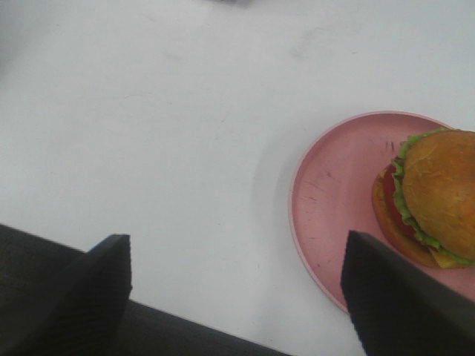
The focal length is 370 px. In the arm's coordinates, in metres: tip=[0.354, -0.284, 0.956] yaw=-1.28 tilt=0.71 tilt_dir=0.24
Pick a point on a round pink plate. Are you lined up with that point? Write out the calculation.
Round pink plate: at (335, 201)
Spot straight below the gripper: (219, 282)
Offset right in the picture ≈ 0.108 m
Offset up in the picture ≈ 0.073 m
Picture right, in the arm's axes = (cos(yaw), sin(yaw)) = (cos(-1.28), sin(-1.28)) = (0.287, -0.958)
Picture up, in the arm's axes = (-sin(yaw), cos(yaw)) = (0.958, 0.287)
Move = offset right × picture right + offset up × picture up = 0.108 × (0.287, -0.958) + 0.073 × (0.958, 0.287) = (0.101, -0.083) m
New position = tip + move = (0.354, -0.284) + (0.101, -0.083) = (0.455, -0.367) m
Length of the move = √(0.101² + (-0.083)²) = 0.131 m
Lined up (within 0.02 m)? 0.131 ≥ 0.02, so no
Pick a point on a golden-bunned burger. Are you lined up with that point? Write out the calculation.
Golden-bunned burger: at (435, 196)
Spot straight below the gripper: (219, 282)
Offset right in the picture ≈ 0.154 m
Offset up in the picture ≈ 0.057 m
Picture right, in the arm's axes = (cos(yaw), sin(yaw)) = (cos(-1.28), sin(-1.28)) = (0.287, -0.958)
Picture up, in the arm's axes = (-sin(yaw), cos(yaw)) = (0.958, 0.287)
Move = offset right × picture right + offset up × picture up = 0.154 × (0.287, -0.958) + 0.057 × (0.958, 0.287) = (0.099, -0.131) m
New position = tip + move = (0.354, -0.284) + (0.099, -0.131) = (0.453, -0.415) m
Length of the move = √(0.099² + (-0.131)²) = 0.164 m
Lined up (within 0.02 m)? 0.164 ≥ 0.02, so no
